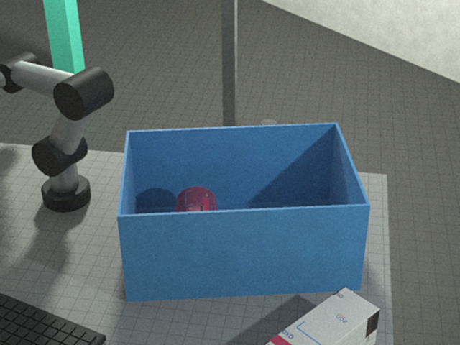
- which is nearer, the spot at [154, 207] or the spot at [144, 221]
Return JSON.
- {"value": "spot at [144, 221]"}
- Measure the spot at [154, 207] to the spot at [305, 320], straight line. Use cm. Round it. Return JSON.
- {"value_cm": 45}
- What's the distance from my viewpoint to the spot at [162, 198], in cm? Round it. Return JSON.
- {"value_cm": 135}
